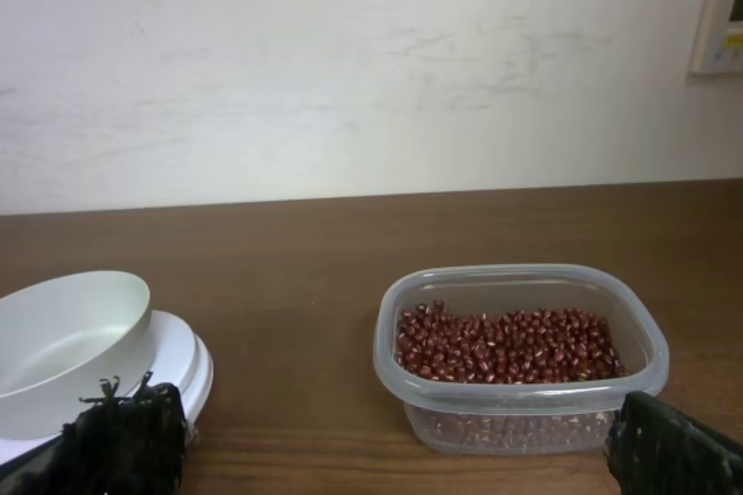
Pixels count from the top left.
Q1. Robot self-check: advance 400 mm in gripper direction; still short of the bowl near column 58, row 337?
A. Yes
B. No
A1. B

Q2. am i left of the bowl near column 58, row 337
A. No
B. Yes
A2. A

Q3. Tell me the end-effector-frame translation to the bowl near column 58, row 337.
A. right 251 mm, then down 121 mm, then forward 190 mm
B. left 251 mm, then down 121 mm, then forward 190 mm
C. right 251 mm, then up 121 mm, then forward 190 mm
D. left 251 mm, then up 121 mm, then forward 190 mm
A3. B

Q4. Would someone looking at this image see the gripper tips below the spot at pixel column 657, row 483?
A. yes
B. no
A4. B

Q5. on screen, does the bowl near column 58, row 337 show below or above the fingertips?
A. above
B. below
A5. A

